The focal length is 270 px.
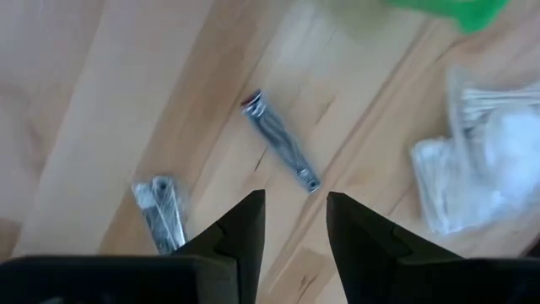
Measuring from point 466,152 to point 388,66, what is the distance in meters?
0.072

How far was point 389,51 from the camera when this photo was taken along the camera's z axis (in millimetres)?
168

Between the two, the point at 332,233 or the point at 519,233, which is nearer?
the point at 332,233

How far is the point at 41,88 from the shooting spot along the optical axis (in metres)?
0.140

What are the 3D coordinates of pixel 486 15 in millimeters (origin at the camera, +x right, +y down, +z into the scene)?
(88, -56, 110)

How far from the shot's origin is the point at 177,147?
0.165m

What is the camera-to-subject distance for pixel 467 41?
0.578 feet

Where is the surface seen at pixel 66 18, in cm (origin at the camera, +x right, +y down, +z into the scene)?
(-9.9, -6.5, 13.1)

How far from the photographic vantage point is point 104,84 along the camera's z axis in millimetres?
145

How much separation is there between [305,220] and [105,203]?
135 millimetres

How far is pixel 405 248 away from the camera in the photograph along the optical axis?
0.062 m

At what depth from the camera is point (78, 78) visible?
14.2cm

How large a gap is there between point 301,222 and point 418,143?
0.101m

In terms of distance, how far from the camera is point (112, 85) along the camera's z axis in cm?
14.6

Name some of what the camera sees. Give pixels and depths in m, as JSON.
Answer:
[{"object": "tube", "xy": [278, 138], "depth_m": 0.173}, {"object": "white packet", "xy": [488, 160], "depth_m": 0.164}]

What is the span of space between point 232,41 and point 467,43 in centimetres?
15.3

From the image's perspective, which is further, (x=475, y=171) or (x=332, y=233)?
(x=475, y=171)

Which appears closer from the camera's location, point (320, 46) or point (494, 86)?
point (320, 46)
